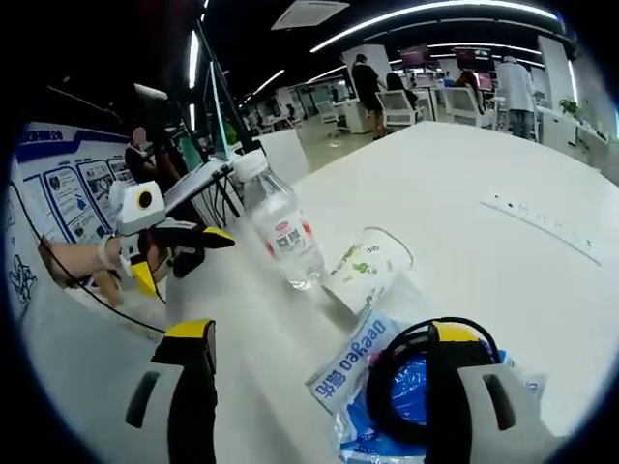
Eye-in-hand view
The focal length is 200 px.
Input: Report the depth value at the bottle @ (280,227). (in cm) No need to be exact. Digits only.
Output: 20
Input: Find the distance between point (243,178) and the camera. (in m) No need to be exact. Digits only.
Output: 0.18
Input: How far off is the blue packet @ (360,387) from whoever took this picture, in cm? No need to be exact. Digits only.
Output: 14
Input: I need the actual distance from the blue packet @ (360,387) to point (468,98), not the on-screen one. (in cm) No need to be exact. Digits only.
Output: 253
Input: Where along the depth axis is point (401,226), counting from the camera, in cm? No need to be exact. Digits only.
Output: 30
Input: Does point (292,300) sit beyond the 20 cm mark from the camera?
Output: yep
